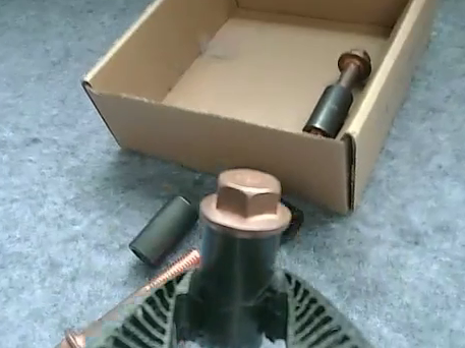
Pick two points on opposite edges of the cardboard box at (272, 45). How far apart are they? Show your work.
True span ≈ 15.7 cm
Edge pixels: (148, 7), (407, 86)
Span in pixels = √((407 − 148)² + (86 − 7)²) = 271 px
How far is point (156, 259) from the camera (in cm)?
21.9
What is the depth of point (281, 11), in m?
0.333
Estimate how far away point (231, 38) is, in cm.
32.9
